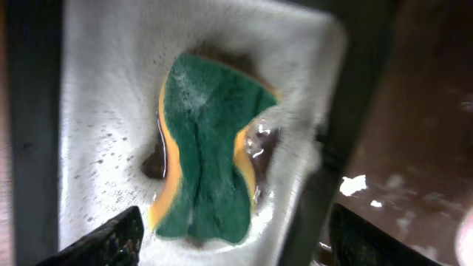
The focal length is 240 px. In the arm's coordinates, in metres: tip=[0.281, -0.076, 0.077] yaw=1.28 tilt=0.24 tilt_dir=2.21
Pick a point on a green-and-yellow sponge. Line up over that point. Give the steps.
Green-and-yellow sponge: at (207, 148)
Where the gripper would land: (223, 167)
Error right in the picture ~ -0.009 m
Error up in the picture ~ 0.013 m
Picture right, in the arm's axes = (cos(yaw), sin(yaw)) = (cos(1.28), sin(1.28)) = (0.287, 0.958)
Picture up, in the arm's axes = (-sin(yaw), cos(yaw)) = (-0.958, 0.287)
Move = error right * picture right + error up * picture up = -0.009 * (0.287, 0.958) + 0.013 * (-0.958, 0.287) = (-0.015, -0.005) m
New position = tip + move = (0.281, -0.076) + (-0.015, -0.005) = (0.266, -0.081) m
Length of the move = sqrt((-0.015)**2 + (-0.005)**2) = 0.016 m
Already lined up (within 0.02 m)? 0.016 < 0.02, so yes
